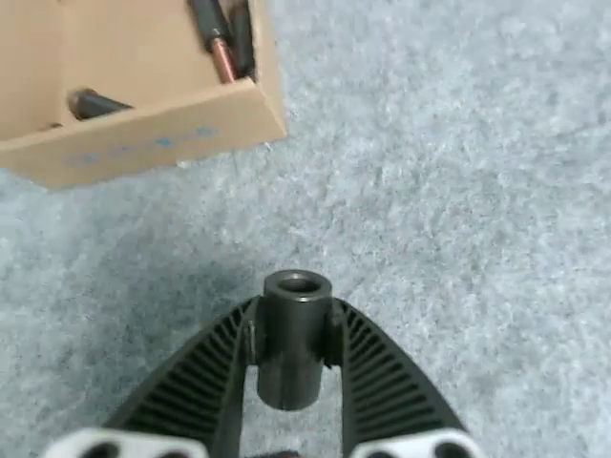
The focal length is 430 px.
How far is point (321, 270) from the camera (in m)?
0.215
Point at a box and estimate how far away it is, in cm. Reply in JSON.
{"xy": [143, 138], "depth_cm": 22.0}
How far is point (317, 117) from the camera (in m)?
0.239
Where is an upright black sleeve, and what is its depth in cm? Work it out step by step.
Position in the image: (293, 343)
Opposite edges: (289, 410), (296, 269)
Apparent size = √((296 - 289)² + (410 - 269)²) = 141 px
Actual size ≈ 4.2 cm
Distance from the camera = focal length × actual size / apparent size = 430 × 4.2 / 141 = 12.8 cm
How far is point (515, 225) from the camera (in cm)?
20.2
